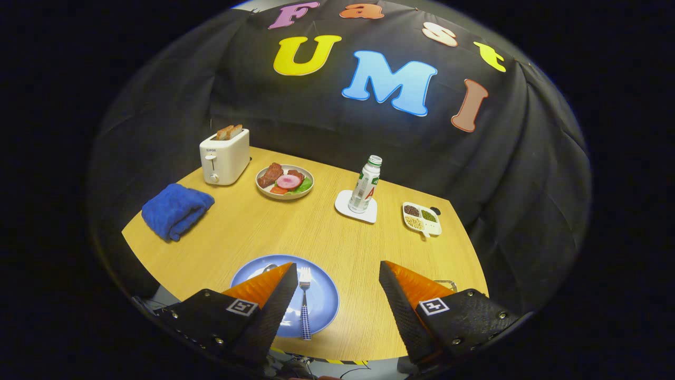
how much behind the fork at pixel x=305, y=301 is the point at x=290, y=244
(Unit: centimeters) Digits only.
11.8
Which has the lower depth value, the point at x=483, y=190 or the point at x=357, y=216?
point at x=357, y=216
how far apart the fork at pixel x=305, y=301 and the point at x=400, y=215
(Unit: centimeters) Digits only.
45.0
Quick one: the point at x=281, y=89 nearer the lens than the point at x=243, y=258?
no
